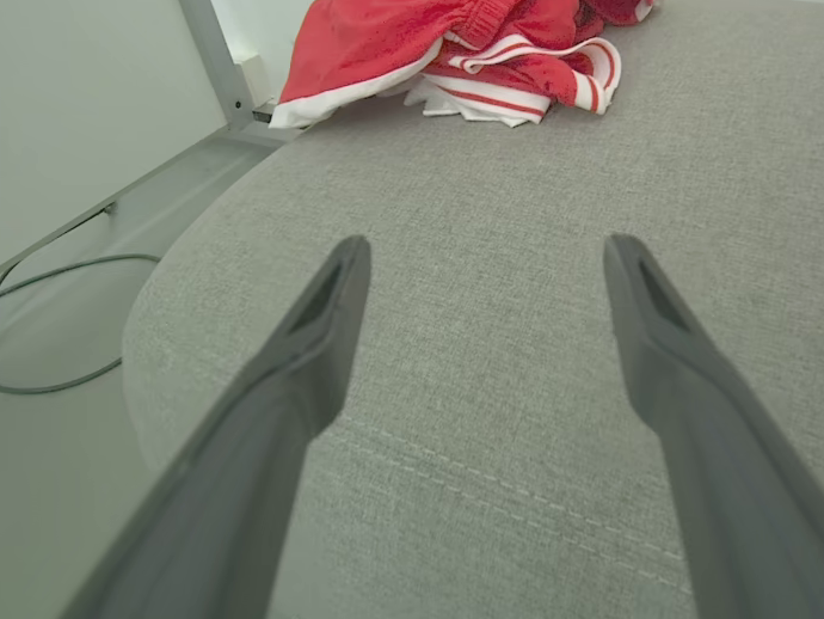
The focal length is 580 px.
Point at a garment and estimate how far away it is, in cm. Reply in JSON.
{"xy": [478, 12], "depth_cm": 32.1}
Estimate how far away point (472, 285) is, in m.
0.259
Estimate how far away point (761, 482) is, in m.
0.066
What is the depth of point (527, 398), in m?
0.218
